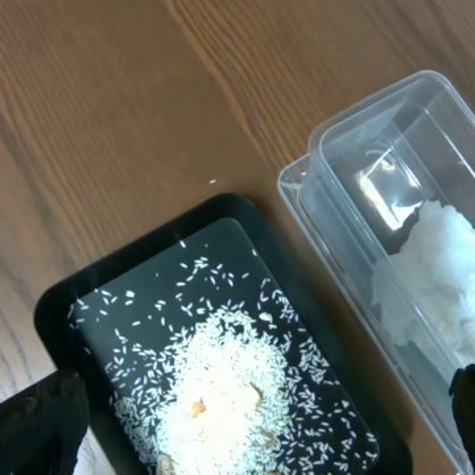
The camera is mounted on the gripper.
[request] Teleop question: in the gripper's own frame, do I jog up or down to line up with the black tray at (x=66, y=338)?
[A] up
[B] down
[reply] B
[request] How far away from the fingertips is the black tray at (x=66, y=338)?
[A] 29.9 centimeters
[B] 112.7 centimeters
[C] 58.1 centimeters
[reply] A
